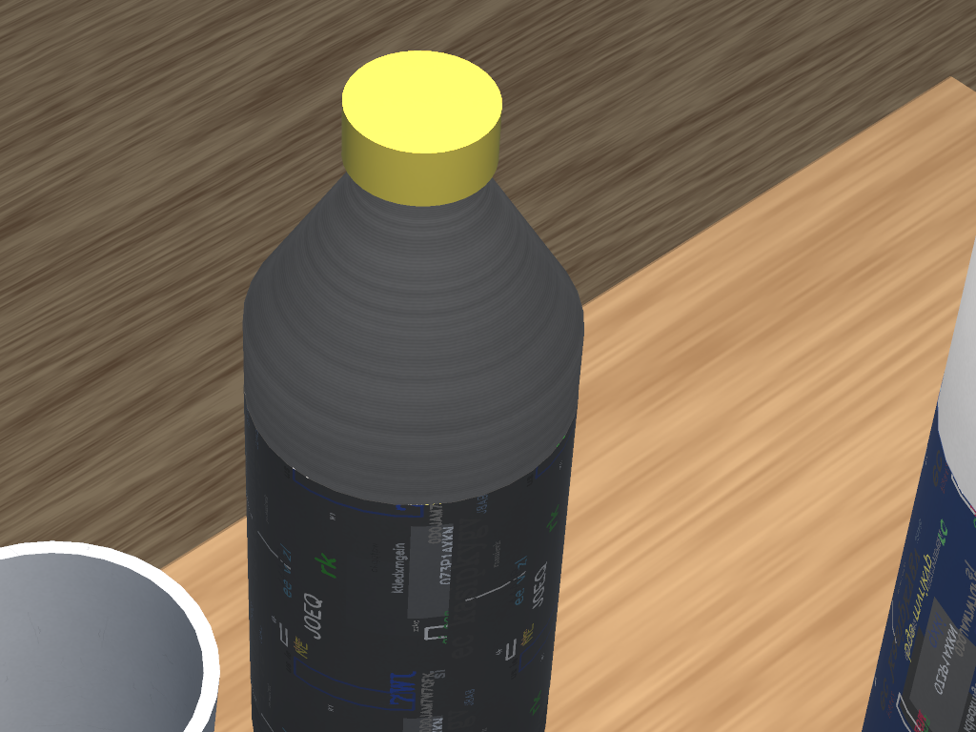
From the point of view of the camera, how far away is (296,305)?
541 millimetres

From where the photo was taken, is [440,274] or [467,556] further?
[467,556]

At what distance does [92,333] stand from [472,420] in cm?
125.9

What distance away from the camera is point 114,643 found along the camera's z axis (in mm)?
545

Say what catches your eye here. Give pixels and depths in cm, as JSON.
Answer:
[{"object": "bottle", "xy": [409, 428], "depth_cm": 53.6}]

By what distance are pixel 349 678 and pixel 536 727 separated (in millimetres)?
60

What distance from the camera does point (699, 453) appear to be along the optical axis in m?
0.71

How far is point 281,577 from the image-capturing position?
0.58 meters

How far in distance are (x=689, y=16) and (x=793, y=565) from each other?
137.7cm

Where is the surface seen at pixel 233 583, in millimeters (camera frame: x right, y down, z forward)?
(-62, 53, 677)

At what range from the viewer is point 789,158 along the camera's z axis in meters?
1.92

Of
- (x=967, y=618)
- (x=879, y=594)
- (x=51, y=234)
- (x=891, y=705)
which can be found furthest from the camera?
(x=51, y=234)

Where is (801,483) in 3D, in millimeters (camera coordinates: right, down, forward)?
(80, 30, 709)

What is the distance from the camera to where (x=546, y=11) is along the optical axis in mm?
2027

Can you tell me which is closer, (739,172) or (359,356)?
(359,356)

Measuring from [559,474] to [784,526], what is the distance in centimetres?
14.1

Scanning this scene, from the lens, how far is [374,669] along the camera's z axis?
0.59 m

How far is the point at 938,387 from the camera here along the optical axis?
73.6cm
